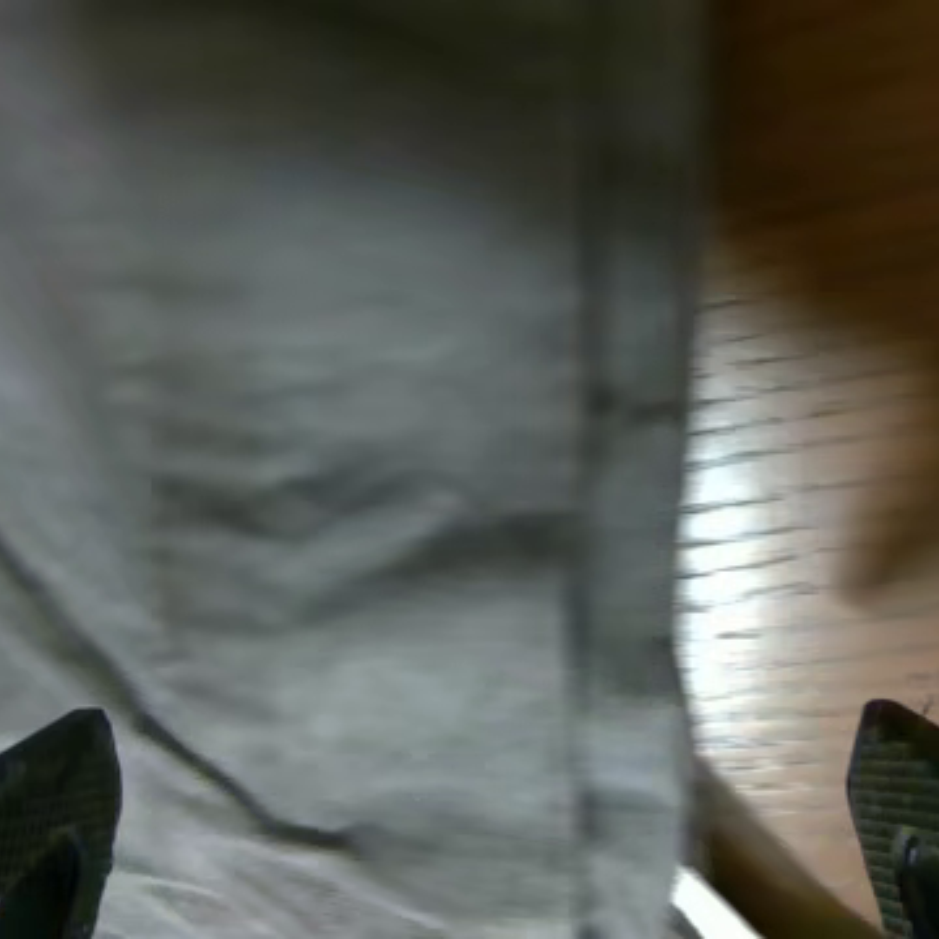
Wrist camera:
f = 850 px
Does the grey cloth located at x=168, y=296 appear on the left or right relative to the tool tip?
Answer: left
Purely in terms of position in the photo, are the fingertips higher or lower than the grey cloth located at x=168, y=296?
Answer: lower
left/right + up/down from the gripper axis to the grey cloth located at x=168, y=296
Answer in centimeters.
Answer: left by 3.7, up by 4.7
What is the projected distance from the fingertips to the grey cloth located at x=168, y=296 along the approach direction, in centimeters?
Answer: 2.9
